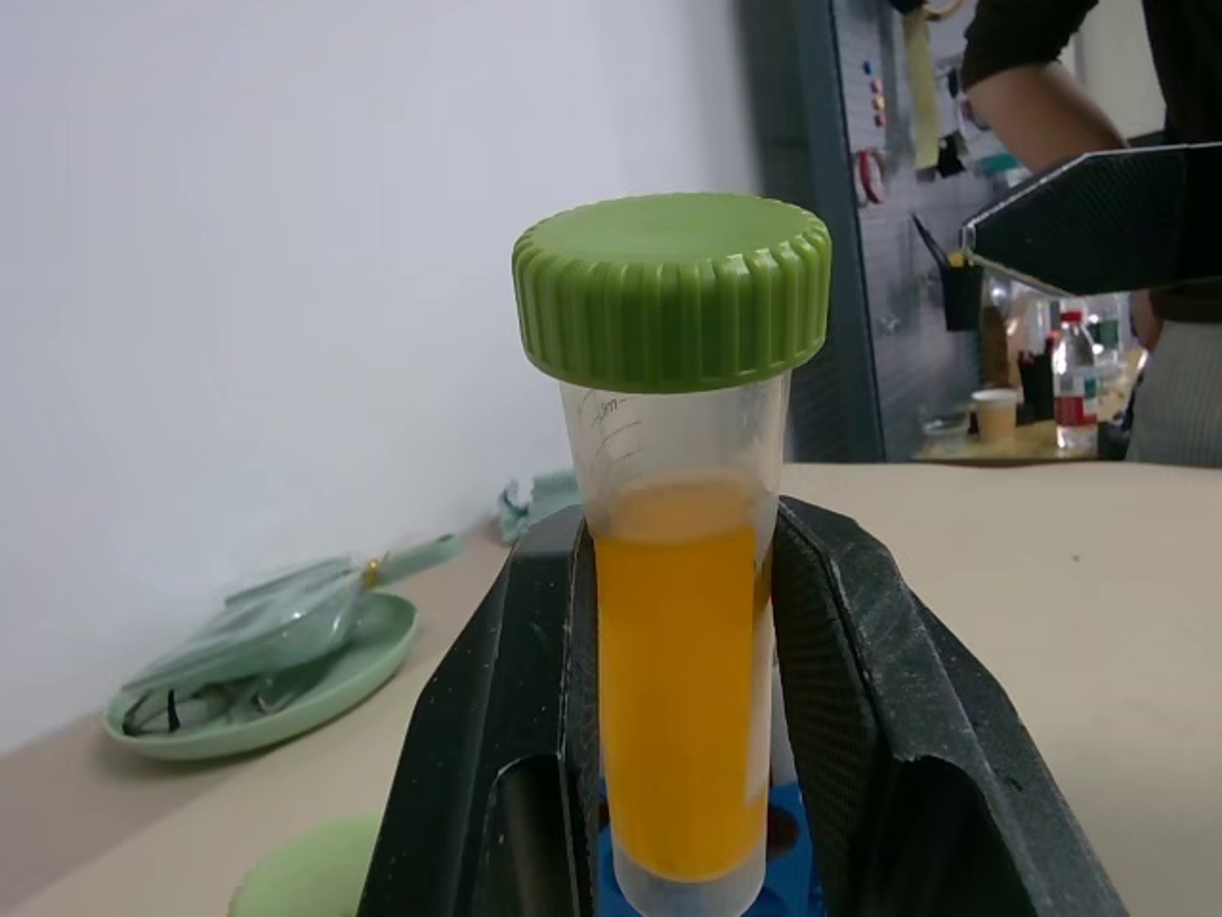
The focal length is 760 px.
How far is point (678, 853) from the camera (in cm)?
10.7
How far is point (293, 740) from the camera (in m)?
0.439
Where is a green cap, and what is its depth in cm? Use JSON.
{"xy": [659, 291], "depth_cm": 6.7}
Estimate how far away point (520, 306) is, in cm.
7.9
